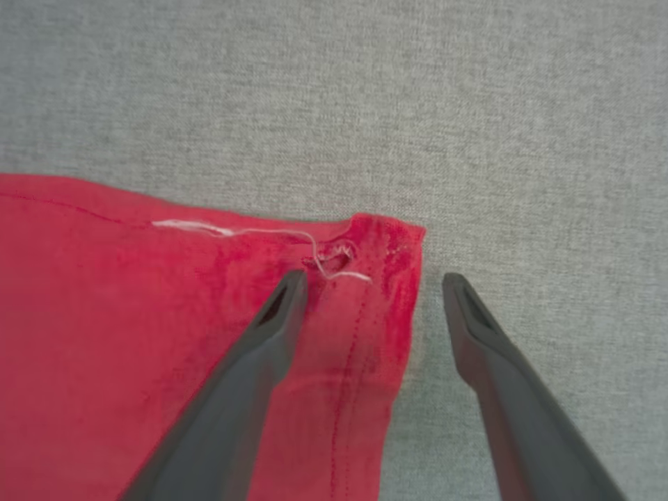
Relative to the camera, the spot at (x=57, y=455) sits at a depth of 12cm.
The spot at (x=590, y=208) appears at a camera distance of 11cm.
The distance between the lens and the spot at (x=415, y=314) is 11cm.
Measured from the camera, the spot at (x=572, y=105) is 11cm away.
Measured from the camera, the spot at (x=386, y=474) is 12cm away.
The z-distance from the camera to the spot at (x=211, y=191) is 12cm.
